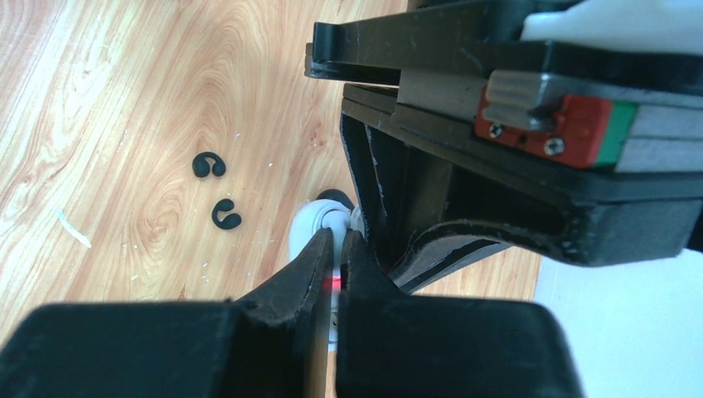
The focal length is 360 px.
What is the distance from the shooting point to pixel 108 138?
0.896 ft

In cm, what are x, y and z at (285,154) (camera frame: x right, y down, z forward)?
(-6.1, -4.1, 34.7)

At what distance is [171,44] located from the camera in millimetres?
293

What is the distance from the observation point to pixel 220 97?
31.4 centimetres

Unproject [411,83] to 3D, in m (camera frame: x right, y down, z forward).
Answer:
(0.014, -0.025, 0.077)

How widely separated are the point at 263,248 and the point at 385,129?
268 mm

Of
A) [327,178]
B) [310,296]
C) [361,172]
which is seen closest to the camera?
[310,296]

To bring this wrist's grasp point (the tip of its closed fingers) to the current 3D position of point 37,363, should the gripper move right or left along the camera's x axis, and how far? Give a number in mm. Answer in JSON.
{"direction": "left", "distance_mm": 21}

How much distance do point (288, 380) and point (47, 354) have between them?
38 mm

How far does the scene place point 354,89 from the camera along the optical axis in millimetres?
114

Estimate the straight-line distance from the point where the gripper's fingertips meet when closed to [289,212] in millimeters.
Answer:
208

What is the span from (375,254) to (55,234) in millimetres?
255

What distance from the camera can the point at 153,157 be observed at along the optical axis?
0.950 feet

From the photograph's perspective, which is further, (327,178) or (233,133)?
(327,178)

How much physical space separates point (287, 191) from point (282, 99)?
0.292ft

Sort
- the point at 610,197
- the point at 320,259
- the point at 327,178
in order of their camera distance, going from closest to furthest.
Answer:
the point at 610,197
the point at 320,259
the point at 327,178

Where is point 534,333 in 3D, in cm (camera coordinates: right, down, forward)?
(1.7, 1.2, 3.2)

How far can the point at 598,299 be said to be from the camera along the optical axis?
1.609 feet

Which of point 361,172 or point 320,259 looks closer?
point 320,259

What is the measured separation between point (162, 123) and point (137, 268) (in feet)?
0.391

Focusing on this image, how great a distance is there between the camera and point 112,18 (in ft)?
0.893

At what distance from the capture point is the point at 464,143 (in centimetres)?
6.6

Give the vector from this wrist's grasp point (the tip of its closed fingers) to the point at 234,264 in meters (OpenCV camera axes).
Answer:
(-0.098, 0.043, 0.175)

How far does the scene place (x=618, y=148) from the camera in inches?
1.77

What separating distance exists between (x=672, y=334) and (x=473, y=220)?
20.49 inches

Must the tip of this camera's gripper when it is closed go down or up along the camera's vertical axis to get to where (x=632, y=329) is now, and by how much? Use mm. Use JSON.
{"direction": "down", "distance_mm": 151}

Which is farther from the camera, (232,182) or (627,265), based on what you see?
(627,265)
